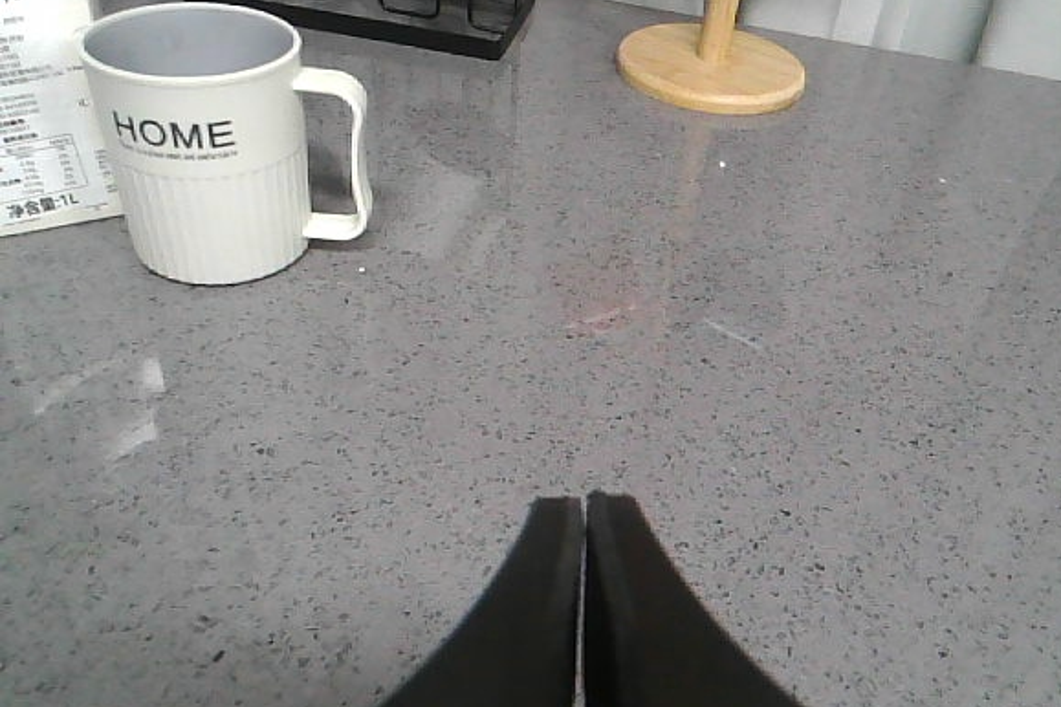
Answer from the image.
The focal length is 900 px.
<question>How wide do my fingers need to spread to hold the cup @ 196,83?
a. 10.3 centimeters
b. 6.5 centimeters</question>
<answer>a</answer>
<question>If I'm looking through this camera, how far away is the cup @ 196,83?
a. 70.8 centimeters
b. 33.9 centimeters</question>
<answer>b</answer>
